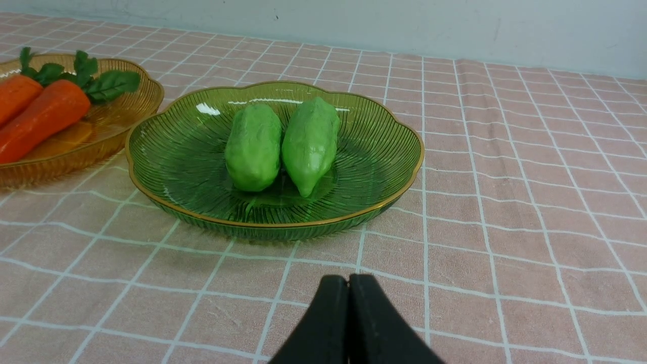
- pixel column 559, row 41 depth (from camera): 685 millimetres
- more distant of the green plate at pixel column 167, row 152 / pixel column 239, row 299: the green plate at pixel column 167, row 152
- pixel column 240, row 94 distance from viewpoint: 477 millimetres
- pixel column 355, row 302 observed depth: 99 millimetres
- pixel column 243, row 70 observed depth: 637 millimetres
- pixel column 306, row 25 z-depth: 735 millimetres
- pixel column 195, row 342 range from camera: 272 millimetres
